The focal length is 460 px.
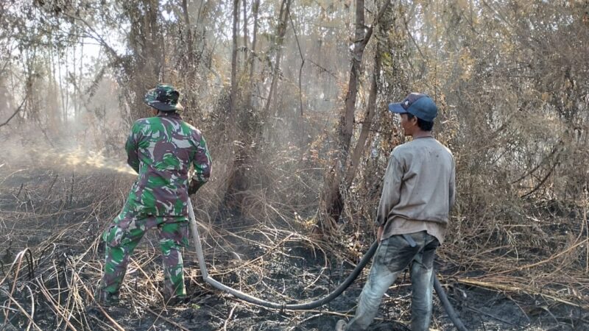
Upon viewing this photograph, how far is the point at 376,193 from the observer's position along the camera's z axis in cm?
530

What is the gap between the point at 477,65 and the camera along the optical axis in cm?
644

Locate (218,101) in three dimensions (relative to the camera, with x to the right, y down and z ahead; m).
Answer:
(-1.12, -0.94, 6.81)

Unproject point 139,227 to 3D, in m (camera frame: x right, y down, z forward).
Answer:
(-1.31, 0.53, 3.93)

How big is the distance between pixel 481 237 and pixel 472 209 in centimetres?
37

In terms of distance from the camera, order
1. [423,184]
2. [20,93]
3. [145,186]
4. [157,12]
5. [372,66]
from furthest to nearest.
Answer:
[20,93] → [157,12] → [372,66] → [145,186] → [423,184]

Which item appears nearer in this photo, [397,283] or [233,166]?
[397,283]

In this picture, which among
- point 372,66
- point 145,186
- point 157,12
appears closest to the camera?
point 145,186

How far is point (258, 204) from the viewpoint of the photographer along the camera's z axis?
265 inches

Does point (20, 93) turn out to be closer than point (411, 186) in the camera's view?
No

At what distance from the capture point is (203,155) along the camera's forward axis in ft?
13.6

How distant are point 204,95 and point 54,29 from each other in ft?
9.70

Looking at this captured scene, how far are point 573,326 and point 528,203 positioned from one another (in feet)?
9.92

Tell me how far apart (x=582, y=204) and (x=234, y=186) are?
4.84 meters

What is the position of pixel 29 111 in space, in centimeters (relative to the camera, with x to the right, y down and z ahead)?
(-549, -112, 964)

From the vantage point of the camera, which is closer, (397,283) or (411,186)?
(411,186)

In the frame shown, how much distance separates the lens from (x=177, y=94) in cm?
408

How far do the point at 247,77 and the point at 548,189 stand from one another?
4.71 meters

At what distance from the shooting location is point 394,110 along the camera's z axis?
123 inches

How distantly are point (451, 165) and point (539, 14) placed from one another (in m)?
4.57

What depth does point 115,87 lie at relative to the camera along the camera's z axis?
7.36 metres

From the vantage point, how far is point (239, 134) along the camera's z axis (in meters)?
6.87

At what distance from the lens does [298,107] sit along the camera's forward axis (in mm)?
9281
